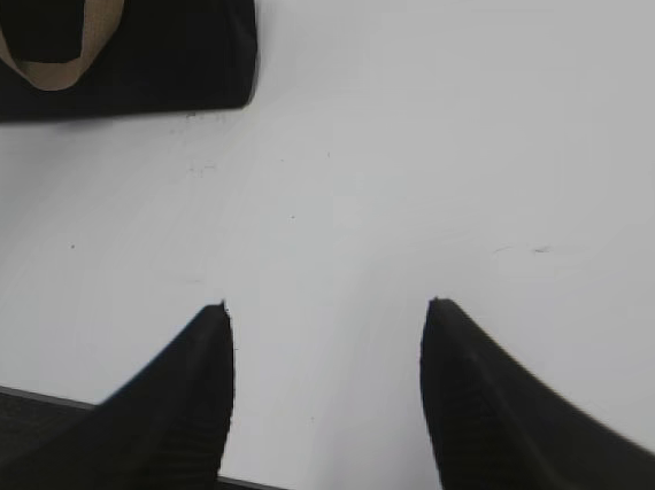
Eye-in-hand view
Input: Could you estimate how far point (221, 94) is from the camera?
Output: Approximately 17.4 inches.
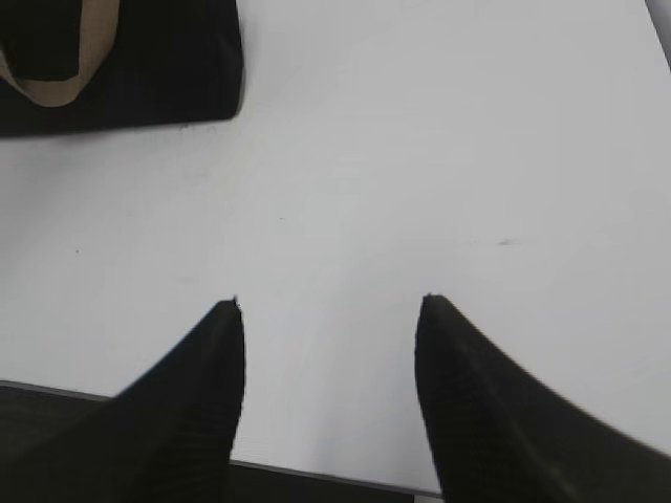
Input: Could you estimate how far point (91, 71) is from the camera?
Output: Approximately 15.2 inches.
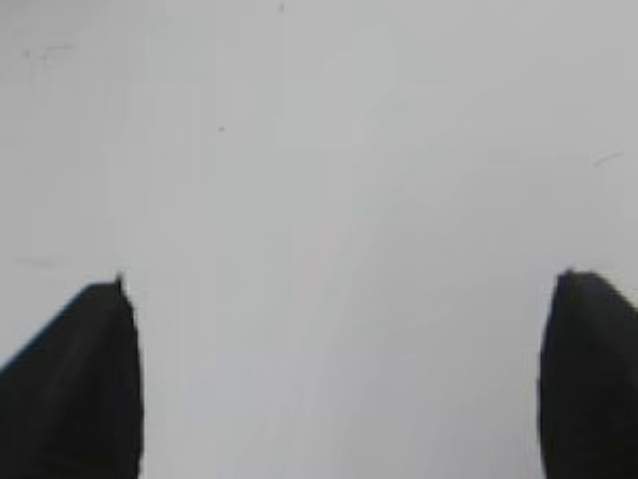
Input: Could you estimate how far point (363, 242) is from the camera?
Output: Approximately 14.5 inches.
